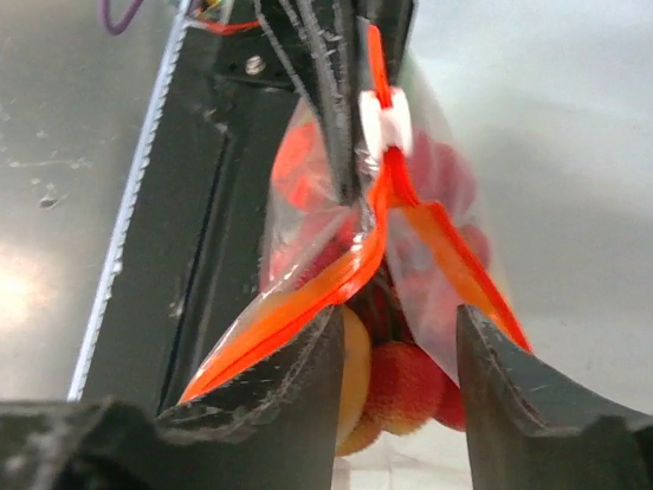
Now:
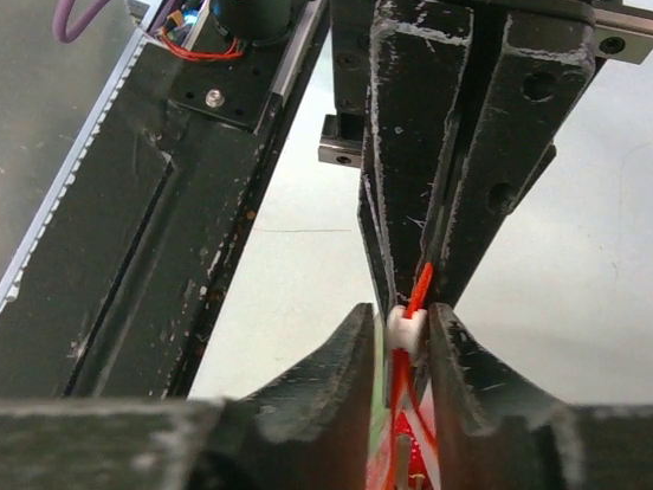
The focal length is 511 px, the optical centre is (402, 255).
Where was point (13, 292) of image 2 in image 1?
[117, 268]
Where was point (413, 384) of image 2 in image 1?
moved
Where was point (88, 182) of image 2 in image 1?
[160, 163]
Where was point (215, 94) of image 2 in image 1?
[255, 61]
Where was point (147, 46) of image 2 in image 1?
[188, 30]
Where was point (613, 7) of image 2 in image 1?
moved
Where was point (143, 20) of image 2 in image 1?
[181, 6]
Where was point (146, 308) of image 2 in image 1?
[227, 266]
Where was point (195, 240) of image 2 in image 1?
[259, 200]
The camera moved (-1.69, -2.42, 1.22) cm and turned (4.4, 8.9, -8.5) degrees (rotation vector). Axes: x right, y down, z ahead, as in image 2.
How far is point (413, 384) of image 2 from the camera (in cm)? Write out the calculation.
In image 1: it moved, so can't triangulate
Depth ≈ 15.4 cm
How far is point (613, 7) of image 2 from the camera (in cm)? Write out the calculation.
In image 1: it moved, so can't triangulate
Depth ≈ 12.5 cm
